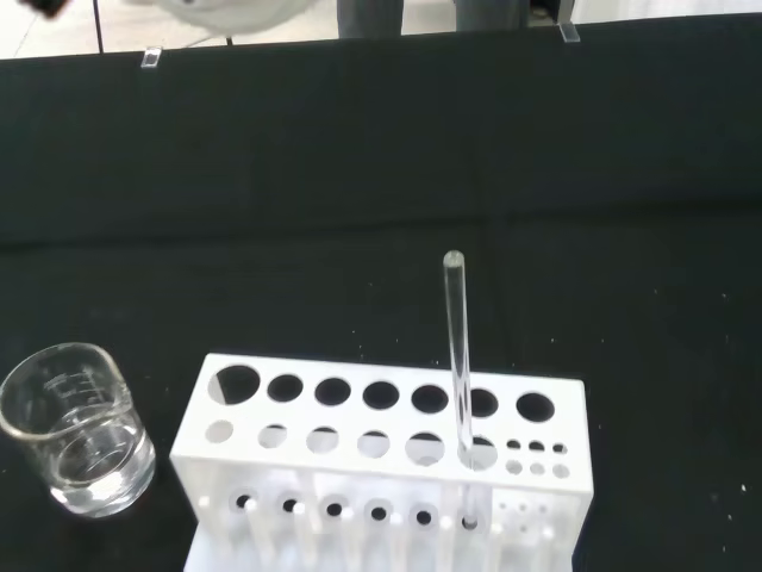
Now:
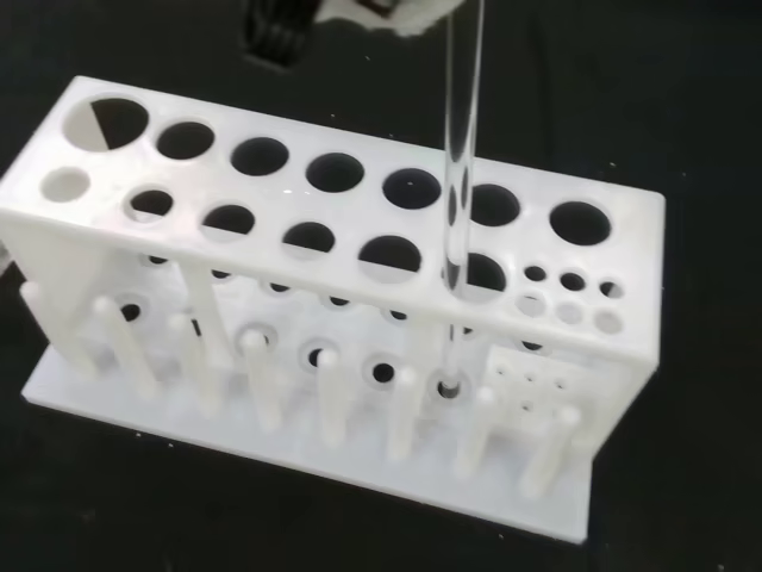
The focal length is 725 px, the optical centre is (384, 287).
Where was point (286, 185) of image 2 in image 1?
[353, 408]
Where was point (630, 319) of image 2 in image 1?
[573, 467]
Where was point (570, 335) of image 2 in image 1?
[540, 482]
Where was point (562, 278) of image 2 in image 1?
[530, 445]
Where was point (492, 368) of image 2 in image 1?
[496, 506]
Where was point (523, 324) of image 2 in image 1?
[511, 481]
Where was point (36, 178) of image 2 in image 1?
[202, 430]
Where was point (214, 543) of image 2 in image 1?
out of view
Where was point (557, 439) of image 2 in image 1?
[545, 548]
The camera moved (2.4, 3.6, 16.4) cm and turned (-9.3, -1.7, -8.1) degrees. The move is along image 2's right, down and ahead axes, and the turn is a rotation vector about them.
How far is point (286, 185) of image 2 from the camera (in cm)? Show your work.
Same point in image 1: (353, 408)
Lens distortion: small
With the camera's turn undone = (353, 408) rotated by (9.3, 1.7, 8.1) degrees = (367, 286)
Parallax in y = 286 − 185 = 101 px
Pixels from centre = 286 − 287 = -1 px
Depth = (focal length × move down − pixels from centre × move ahead) / parallax = (725 × 3.6 − (-1) × 16.4) / 101 = (2610 − (-16.4)) / 101 = 2626.4 / 101 = 26.0 cm
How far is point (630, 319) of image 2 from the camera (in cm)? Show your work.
Same point in image 1: (573, 467)
Lens distortion: small
With the camera's turn undone = (573, 467) rotated by (9.3, 1.7, 8.1) degrees = (572, 373)
Parallax in x = 572 − 630 = -58 px
Pixels from centre = 572 − 384 = 188 px
Depth = (focal length × move right − pixels from centre × move ahead) / parallax = (725 × 2.4 − 188 × 16.4) / (-58) = (1740 − 3083.2) / (-58) = -1343.2 / (-58) = 23.2 cm
